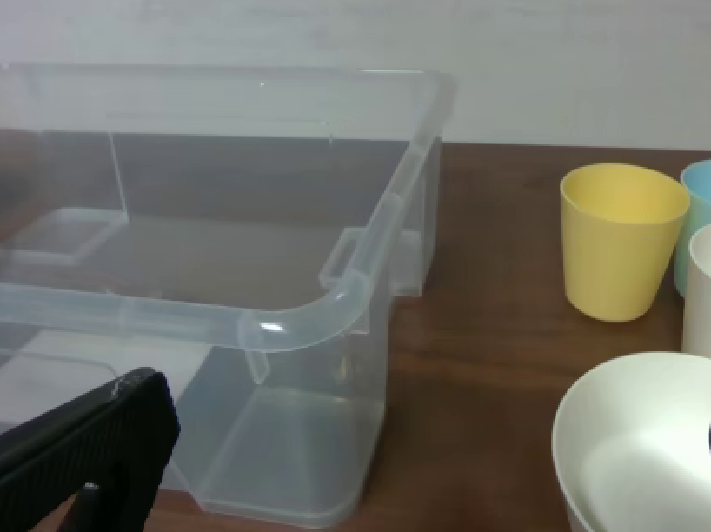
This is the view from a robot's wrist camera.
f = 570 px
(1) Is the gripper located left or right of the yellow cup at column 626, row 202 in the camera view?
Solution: left
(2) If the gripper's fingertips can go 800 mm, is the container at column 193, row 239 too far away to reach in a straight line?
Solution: no
